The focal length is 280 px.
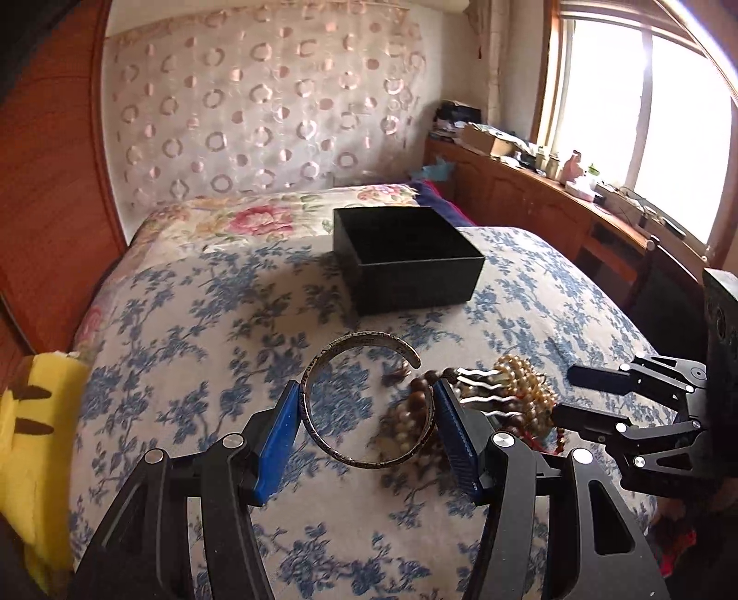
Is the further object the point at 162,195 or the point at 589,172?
the point at 162,195

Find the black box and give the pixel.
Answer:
(405, 259)

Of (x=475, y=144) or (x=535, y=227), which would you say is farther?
(x=475, y=144)

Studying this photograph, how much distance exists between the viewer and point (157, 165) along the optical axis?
136.0 centimetres

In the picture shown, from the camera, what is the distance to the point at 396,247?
0.36m

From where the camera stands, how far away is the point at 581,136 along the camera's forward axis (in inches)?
47.74

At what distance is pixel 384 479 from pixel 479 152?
194.0 centimetres

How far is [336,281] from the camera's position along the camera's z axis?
0.30 meters

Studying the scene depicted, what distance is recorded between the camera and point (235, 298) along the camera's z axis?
27.2cm

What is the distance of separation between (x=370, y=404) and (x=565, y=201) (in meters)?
1.45

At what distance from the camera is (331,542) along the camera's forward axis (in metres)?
0.12

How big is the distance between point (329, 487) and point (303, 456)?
1.05 inches

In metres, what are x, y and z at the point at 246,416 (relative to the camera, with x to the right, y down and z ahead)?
(-0.087, 0.073, 0.180)

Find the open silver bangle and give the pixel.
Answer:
(364, 402)

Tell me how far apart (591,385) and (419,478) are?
144 mm

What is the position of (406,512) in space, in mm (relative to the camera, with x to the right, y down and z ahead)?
(23, 120, 140)

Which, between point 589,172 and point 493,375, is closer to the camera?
point 493,375

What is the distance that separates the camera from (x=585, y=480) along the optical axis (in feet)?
0.16

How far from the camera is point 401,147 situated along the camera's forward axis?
1.94 m
